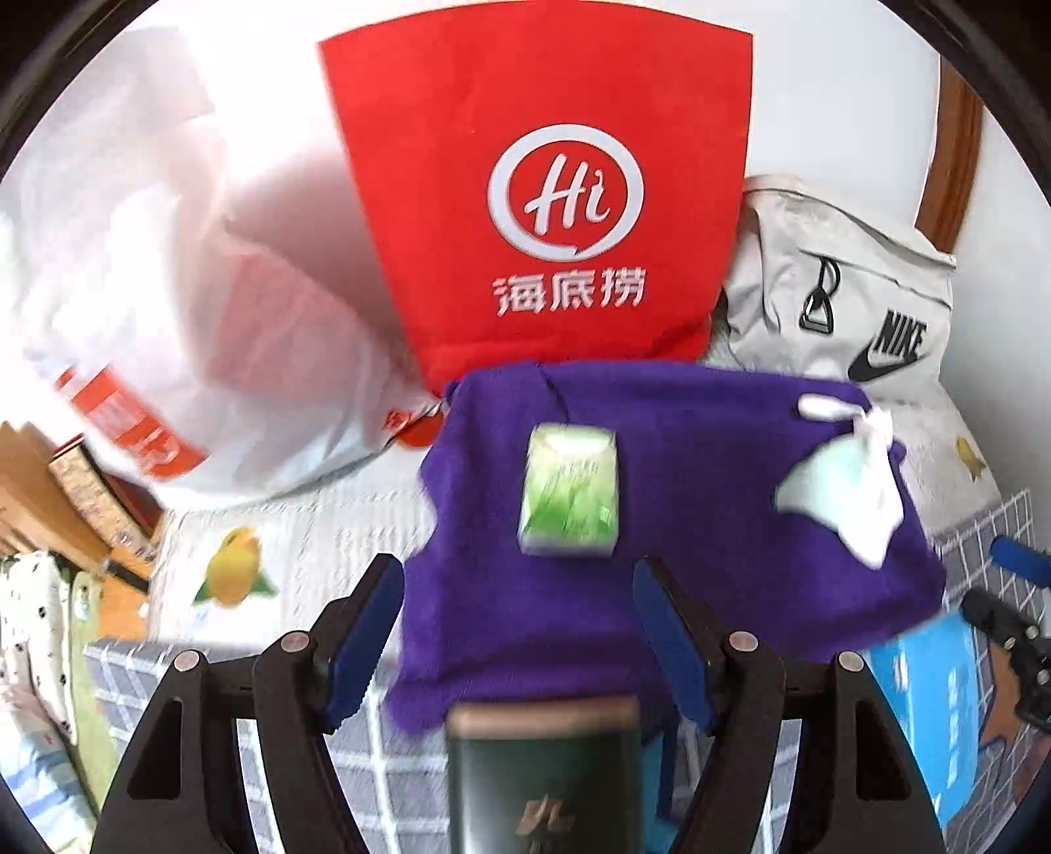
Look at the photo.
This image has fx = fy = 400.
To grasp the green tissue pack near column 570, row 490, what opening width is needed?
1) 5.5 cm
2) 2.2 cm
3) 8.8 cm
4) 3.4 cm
1)
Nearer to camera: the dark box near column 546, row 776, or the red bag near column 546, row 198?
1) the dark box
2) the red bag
1)
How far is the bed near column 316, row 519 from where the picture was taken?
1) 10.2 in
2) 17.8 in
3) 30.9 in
1)
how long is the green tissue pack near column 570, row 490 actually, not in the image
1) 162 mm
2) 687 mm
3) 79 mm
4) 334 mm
3)
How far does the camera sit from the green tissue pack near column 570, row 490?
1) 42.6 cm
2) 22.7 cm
2)
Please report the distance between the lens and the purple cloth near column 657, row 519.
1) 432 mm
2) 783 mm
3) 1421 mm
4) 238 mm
4)
